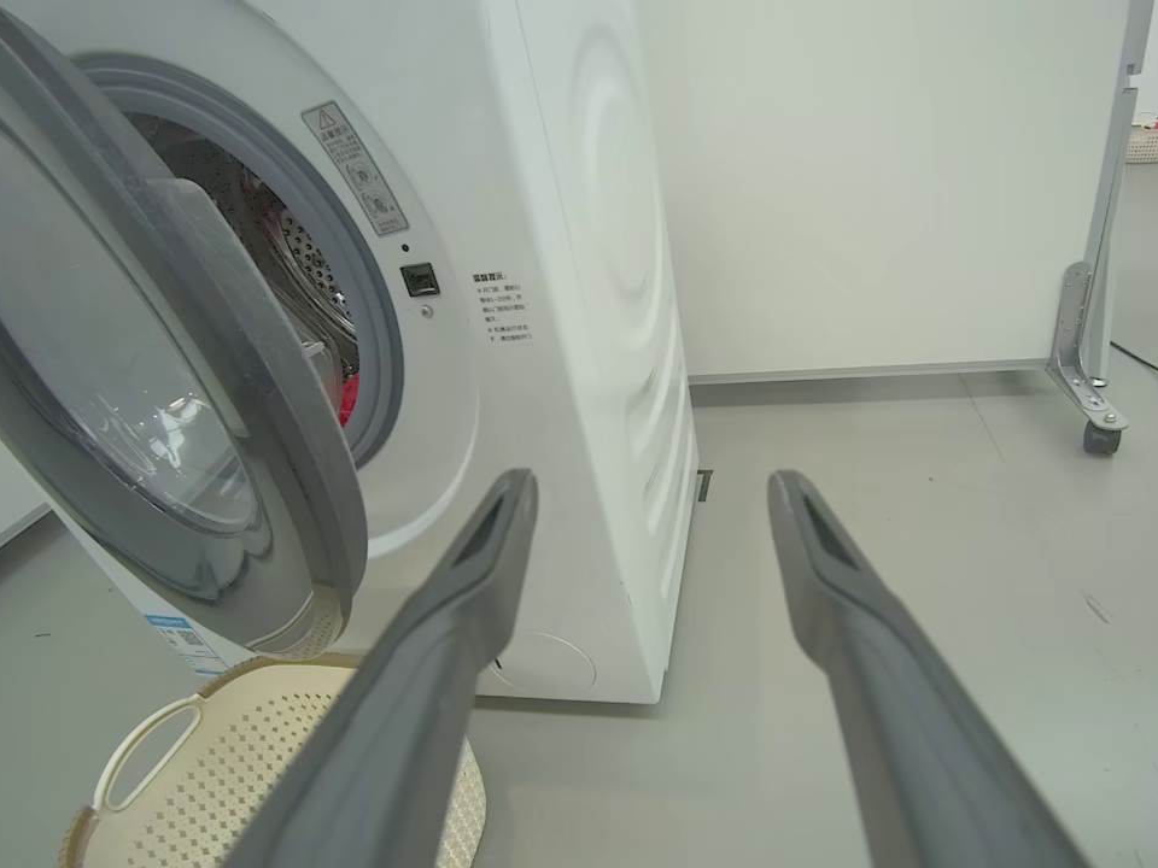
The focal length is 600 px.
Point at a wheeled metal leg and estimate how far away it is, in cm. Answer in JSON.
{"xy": [1104, 429], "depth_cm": 73.9}
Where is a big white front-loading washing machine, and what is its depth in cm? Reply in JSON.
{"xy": [407, 136], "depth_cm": 31.9}
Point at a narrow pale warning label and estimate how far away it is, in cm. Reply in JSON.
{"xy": [326, 122], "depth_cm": 32.8}
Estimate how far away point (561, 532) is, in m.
0.452
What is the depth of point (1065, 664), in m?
0.532
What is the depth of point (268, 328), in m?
0.246
